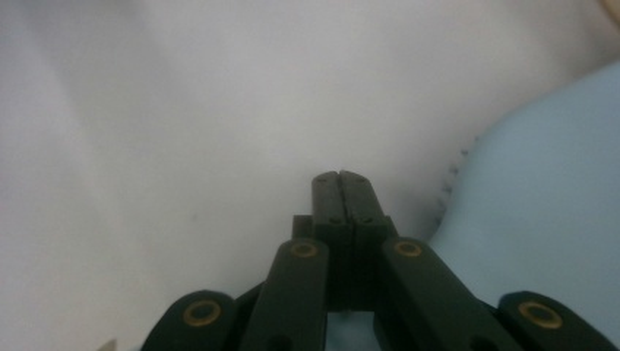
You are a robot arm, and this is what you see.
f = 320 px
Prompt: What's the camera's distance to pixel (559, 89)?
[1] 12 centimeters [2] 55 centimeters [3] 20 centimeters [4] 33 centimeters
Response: 1

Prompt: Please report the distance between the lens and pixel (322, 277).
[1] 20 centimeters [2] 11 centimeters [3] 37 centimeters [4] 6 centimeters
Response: 4

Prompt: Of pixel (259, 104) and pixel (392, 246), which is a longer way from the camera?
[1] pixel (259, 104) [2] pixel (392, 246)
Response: 1

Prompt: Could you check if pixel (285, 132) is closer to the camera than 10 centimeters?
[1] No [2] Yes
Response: 1

